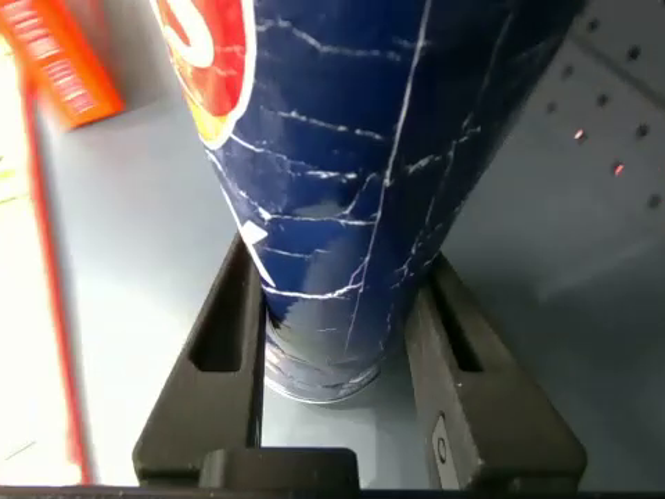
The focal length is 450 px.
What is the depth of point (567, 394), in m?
0.196
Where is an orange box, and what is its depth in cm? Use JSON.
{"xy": [36, 27], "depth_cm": 26.2}
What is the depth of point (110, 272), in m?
0.268
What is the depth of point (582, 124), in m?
0.250
